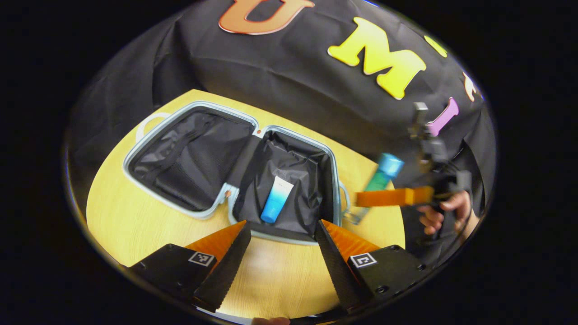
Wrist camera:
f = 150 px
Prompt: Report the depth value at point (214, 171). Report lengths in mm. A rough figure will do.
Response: 257 millimeters

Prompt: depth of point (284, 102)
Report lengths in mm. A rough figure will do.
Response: 493 millimeters

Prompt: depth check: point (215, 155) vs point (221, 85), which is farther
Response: Point (221, 85)

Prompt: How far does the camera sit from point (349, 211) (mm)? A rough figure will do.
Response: 409 millimeters

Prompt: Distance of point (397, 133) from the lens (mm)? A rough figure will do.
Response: 506 millimeters

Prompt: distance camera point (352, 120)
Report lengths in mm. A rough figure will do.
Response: 510 millimeters

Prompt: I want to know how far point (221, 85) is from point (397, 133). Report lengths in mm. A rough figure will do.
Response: 787 millimeters

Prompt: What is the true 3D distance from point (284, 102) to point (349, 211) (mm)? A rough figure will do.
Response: 488 millimeters

